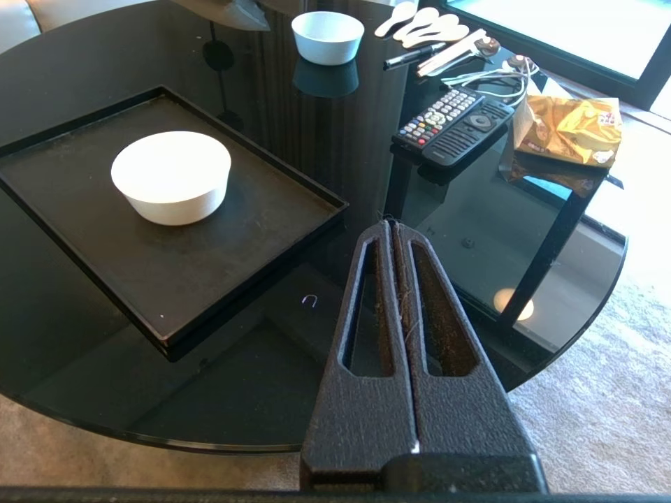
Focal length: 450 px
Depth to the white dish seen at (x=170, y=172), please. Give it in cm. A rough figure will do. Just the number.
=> 48
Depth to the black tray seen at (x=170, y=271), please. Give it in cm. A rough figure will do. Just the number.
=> 45
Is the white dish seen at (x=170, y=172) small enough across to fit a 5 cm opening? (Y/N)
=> N
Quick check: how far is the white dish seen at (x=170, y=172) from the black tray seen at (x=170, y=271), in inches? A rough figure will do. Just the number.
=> 4
